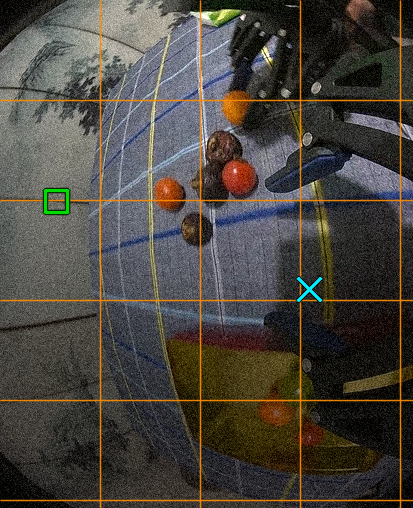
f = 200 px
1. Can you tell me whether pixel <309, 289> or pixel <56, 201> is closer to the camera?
pixel <309, 289>
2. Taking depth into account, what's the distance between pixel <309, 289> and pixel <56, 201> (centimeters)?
89.7cm
